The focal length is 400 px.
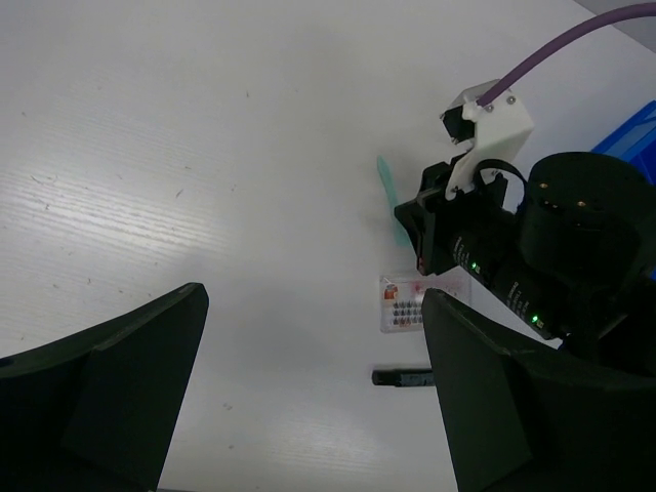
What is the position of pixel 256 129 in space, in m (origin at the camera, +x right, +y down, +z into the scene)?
(-0.072, -0.121, 0.405)

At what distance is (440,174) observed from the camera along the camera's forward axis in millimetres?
312

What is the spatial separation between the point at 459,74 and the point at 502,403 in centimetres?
48.7

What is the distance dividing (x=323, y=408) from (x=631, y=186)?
0.34 metres

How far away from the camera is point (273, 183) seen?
40.9cm

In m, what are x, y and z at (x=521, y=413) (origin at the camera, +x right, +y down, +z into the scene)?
(0.038, 0.032, 0.078)

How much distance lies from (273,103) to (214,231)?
0.14m

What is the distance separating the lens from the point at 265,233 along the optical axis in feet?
1.33

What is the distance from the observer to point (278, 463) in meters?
0.41

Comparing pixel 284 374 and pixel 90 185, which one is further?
pixel 284 374

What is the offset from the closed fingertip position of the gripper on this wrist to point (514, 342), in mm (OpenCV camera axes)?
(49, 5, -56)

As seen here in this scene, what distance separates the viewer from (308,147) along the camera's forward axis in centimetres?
42.2

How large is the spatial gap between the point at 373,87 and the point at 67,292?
1.207 feet

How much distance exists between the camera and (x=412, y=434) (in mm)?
457

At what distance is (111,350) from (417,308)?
408 mm

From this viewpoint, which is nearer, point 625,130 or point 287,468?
point 287,468

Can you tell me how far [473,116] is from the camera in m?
0.27

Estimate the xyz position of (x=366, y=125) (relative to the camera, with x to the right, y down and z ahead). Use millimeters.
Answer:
(42, -137, 445)

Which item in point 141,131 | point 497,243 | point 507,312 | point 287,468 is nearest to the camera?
point 497,243

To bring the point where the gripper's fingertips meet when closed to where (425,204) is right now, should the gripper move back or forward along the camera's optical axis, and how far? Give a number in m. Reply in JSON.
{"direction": "forward", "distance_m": 0.154}

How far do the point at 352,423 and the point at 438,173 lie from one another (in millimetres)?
281

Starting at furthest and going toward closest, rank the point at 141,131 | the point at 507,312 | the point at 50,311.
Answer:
the point at 507,312, the point at 141,131, the point at 50,311

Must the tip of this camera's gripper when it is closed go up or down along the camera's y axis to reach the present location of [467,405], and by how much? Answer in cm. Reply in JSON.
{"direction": "down", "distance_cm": 2.4}

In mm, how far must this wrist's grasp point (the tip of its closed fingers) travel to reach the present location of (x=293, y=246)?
268

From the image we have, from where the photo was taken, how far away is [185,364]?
130mm

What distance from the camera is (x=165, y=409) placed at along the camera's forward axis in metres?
0.11

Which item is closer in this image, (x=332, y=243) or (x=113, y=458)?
(x=113, y=458)
